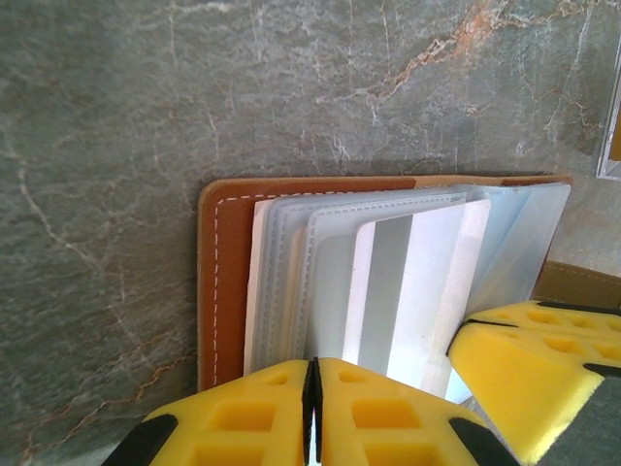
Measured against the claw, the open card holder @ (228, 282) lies left.
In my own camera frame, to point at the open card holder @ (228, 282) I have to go up.
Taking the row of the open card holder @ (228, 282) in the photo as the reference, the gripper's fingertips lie below it.
